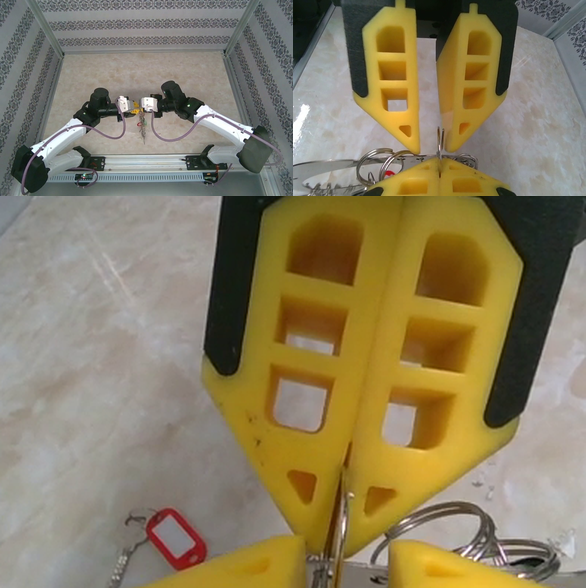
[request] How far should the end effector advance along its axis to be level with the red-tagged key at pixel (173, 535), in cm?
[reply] Around 19.7 cm to go.
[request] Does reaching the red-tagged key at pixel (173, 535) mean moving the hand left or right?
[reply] Should be left.
